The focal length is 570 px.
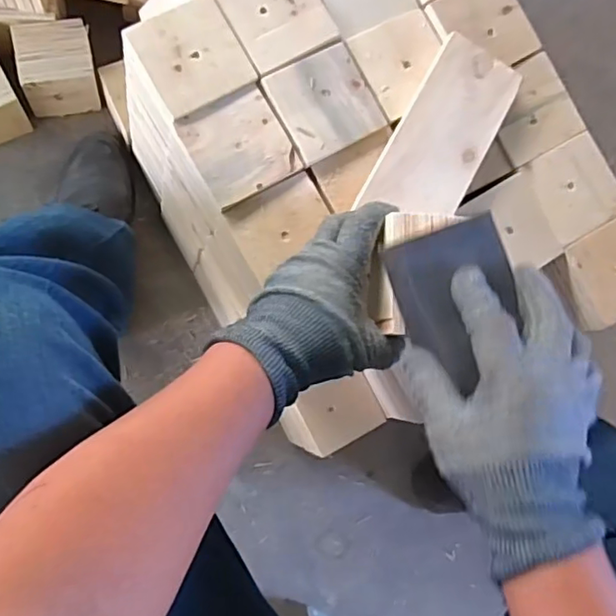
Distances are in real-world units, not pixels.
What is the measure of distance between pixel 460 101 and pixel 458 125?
0.080 ft

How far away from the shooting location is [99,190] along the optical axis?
726 millimetres

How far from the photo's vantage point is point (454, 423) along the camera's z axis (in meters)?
0.37

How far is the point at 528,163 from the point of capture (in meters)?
0.61

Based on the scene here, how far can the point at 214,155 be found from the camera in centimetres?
51.6

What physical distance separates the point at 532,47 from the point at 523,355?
1.281 ft

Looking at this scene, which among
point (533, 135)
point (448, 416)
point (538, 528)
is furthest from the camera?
point (533, 135)

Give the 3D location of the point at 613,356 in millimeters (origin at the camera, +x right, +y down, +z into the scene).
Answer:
(499, 83, 1007)

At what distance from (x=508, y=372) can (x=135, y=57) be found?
0.42 meters

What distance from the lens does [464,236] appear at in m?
0.41

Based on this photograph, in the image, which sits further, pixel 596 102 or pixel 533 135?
pixel 596 102

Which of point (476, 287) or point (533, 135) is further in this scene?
point (533, 135)

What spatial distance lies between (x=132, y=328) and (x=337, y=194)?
0.37 m

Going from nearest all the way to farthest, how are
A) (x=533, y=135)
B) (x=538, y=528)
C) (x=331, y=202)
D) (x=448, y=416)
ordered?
(x=538, y=528), (x=448, y=416), (x=331, y=202), (x=533, y=135)

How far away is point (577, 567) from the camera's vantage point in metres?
0.33

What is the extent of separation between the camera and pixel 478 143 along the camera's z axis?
1.865 ft

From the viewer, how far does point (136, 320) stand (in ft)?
2.56

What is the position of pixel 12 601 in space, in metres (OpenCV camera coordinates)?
(-0.117, 0.116, 0.211)

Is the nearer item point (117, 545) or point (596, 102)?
point (117, 545)

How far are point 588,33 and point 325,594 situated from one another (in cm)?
96.7

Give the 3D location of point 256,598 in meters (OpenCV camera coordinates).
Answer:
(-0.039, 0.210, 0.404)

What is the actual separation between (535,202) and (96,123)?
582mm

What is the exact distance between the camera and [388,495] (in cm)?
86.8
